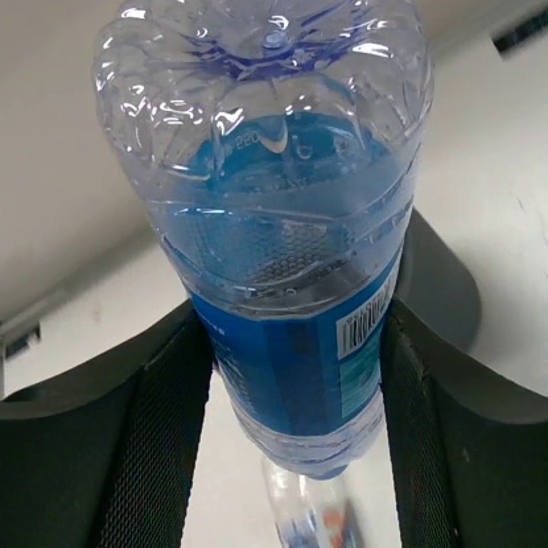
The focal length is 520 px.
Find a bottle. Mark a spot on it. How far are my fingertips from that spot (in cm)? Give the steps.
Where the fingertips would meet: pixel (297, 303), depth ≈ 14.9 cm
Bottle: pixel (312, 509), depth ≈ 51.2 cm
Forward = object depth - fingertip depth = 51.2 - 14.9 = 36.3 cm
Right of the fingertips ≈ -0.1 cm
Down from the fingertips ≈ 24.6 cm
Distance = √(forward² + right² + down²) = √(36.3² + (-0.1)² + 24.6²) = 43.9 cm
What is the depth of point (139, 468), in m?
0.087
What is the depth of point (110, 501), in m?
0.076
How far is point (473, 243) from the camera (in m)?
0.556
